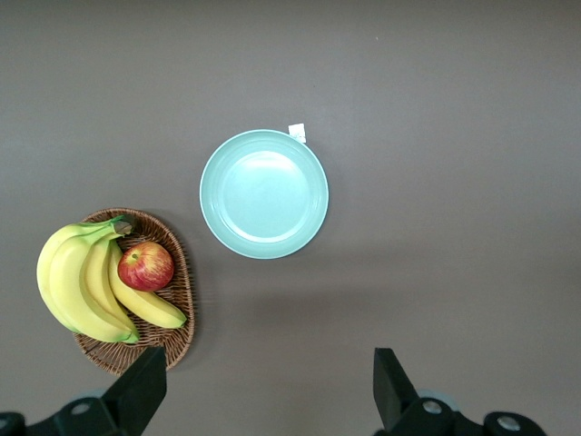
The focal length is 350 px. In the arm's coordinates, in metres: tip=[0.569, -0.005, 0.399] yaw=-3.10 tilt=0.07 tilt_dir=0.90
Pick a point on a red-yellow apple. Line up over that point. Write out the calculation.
Red-yellow apple: pixel (146, 265)
Spot straight below the gripper: (297, 226)
Error right in the picture ~ -0.219 m
Error up in the picture ~ -0.046 m
Picture right, in the arm's axes = (cos(yaw), sin(yaw)) = (cos(-3.10), sin(-3.10)) = (-0.999, -0.042)
Picture up, in the arm's axes = (-sin(yaw), cos(yaw)) = (0.042, -0.999)
Move = error right * picture right + error up * picture up = -0.219 * (-0.999, -0.042) + (-0.046) * (0.042, -0.999) = (0.217, 0.055) m
Goal = tip + move = (0.569, -0.005) + (0.217, 0.055) = (0.786, 0.050) m
Distance to move = sqrt(0.217**2 + 0.055**2) = 0.224 m
Lined up to begin with (within 0.02 m)? 0.224 >= 0.02, so no
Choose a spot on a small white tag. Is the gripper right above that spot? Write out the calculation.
Small white tag: pixel (297, 129)
Spot straight below the gripper: (297, 226)
Error right in the picture ~ 0.001 m
Error up in the picture ~ 0.151 m
Picture right, in the arm's axes = (cos(yaw), sin(yaw)) = (cos(-3.10), sin(-3.10)) = (-0.999, -0.042)
Picture up, in the arm's axes = (-sin(yaw), cos(yaw)) = (0.042, -0.999)
Move = error right * picture right + error up * picture up = 0.001 * (-0.999, -0.042) + 0.151 * (0.042, -0.999) = (0.005, -0.151) m
Goal = tip + move = (0.569, -0.005) + (0.005, -0.151) = (0.574, -0.156) m
Distance to move = sqrt(0.005**2 + (-0.151)**2) = 0.151 m
Lined up (within 0.02 m)? 0.151 >= 0.02, so no
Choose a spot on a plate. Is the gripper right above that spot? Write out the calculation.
Plate: pixel (263, 185)
Spot straight below the gripper: (297, 226)
Error right in the picture ~ -0.052 m
Error up in the picture ~ 0.064 m
Picture right, in the arm's axes = (cos(yaw), sin(yaw)) = (cos(-3.10), sin(-3.10)) = (-0.999, -0.042)
Picture up, in the arm's axes = (-sin(yaw), cos(yaw)) = (0.042, -0.999)
Move = error right * picture right + error up * picture up = -0.052 * (-0.999, -0.042) + 0.064 * (0.042, -0.999) = (0.055, -0.062) m
Goal = tip + move = (0.569, -0.005) + (0.055, -0.062) = (0.624, -0.067) m
Distance to move = sqrt(0.055**2 + (-0.062)**2) = 0.083 m
Lined up (within 0.02 m)? 0.083 >= 0.02, so no
